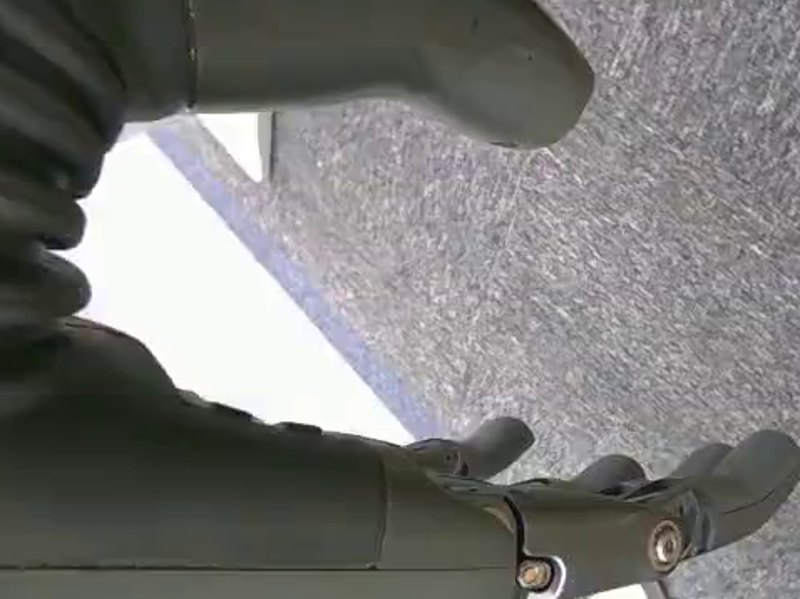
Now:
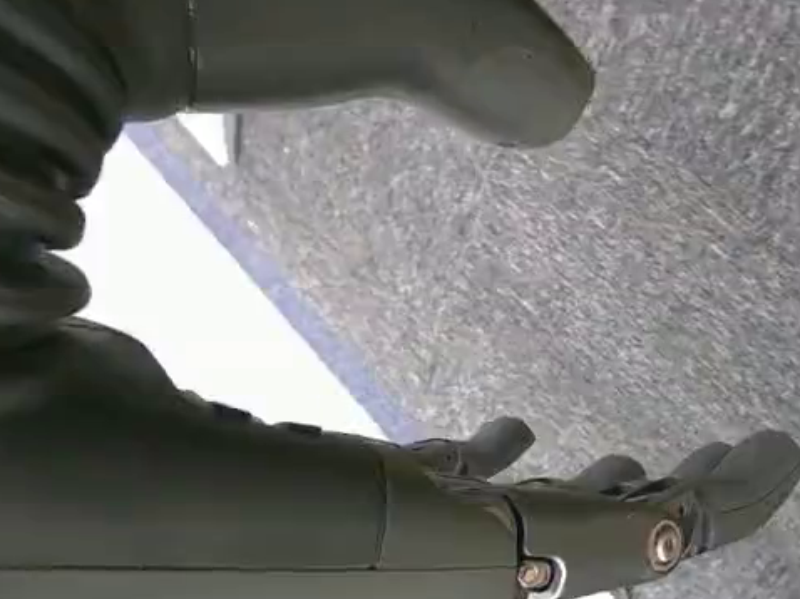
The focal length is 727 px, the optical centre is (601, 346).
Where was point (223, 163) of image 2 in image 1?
[258, 179]
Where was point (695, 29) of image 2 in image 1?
[730, 23]
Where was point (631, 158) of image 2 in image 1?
[666, 158]
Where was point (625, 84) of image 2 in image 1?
[659, 83]
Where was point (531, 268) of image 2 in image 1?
[565, 275]
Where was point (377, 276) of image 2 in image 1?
[410, 287]
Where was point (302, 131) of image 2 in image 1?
[334, 144]
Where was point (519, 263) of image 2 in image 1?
[553, 270]
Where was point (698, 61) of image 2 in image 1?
[734, 56]
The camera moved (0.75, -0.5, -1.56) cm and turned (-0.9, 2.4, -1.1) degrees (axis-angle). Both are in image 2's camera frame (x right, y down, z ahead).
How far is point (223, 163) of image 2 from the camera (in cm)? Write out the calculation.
Same point in image 1: (258, 179)
Lens distortion: small
Corrected for the turn = (258, 179) rotated by (0.9, -2.4, 1.1) degrees = (222, 156)
Shift in y = 156 - 163 = -7 px, too small to triangulate
Estimated depth ≈ 126.5 cm
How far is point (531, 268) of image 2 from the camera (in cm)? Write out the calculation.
Same point in image 1: (565, 275)
Lens distortion: small
Corrected for the turn = (565, 275) rotated by (0.9, -2.4, 1.1) degrees = (536, 262)
Shift in y = 262 - 268 = -6 px, too small to triangulate
Estimated depth ≈ 89.7 cm
